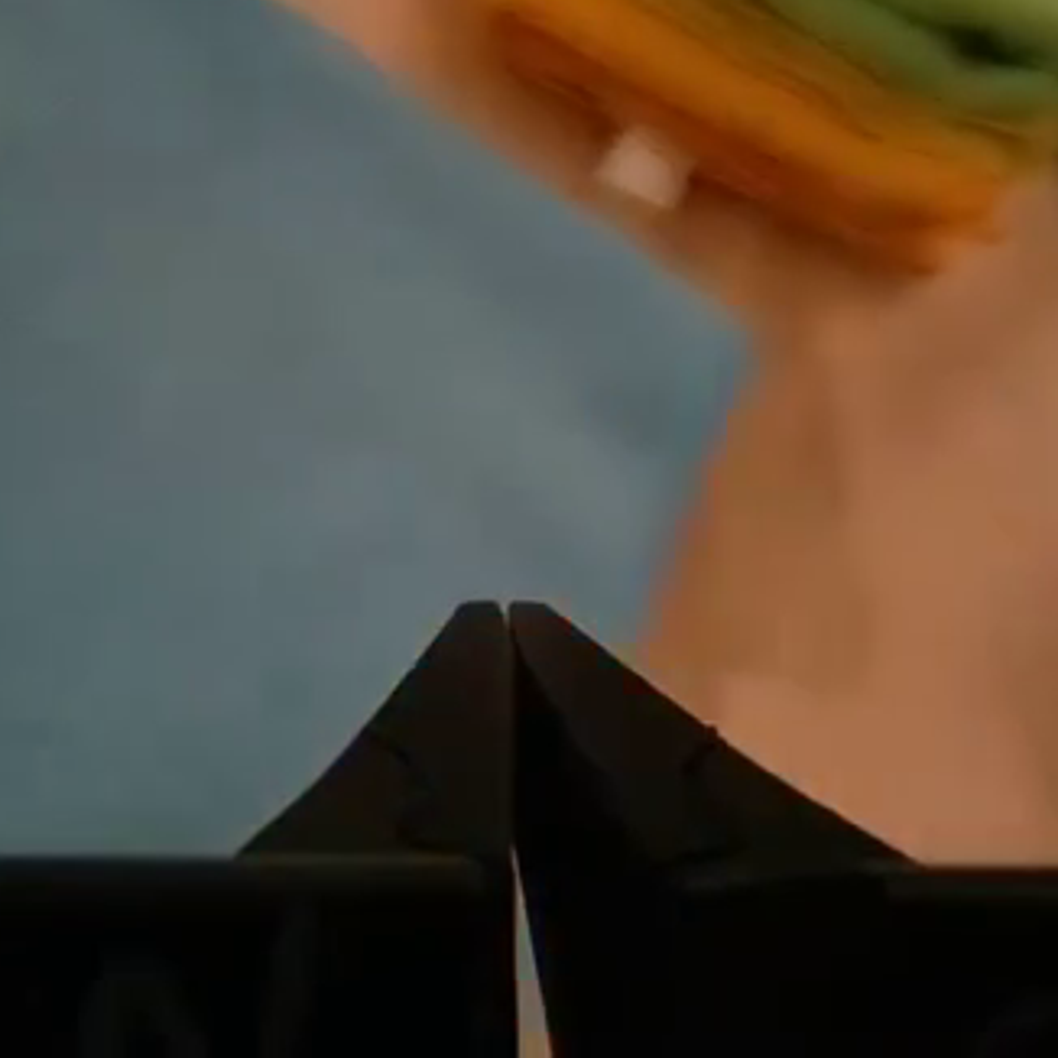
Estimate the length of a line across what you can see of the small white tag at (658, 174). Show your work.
Actual span ~ 2.3 cm
Edges: (610, 150), (686, 188)
Span in pixels = sqrt((686 - 610)**2 + (188 - 150)**2) = 85 px
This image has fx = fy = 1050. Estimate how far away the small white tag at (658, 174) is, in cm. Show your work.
Distance = focal length * actual span / span in pixels = 1050 * 2.3 / 85 = 28.4 cm
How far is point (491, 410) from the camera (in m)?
0.217
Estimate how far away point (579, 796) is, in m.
0.074
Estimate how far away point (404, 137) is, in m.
0.243
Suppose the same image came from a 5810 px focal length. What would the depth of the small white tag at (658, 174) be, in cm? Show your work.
Distance = focal length * actual span / span in pixels = 5810 * 2.3 / 85 = 157.2 cm
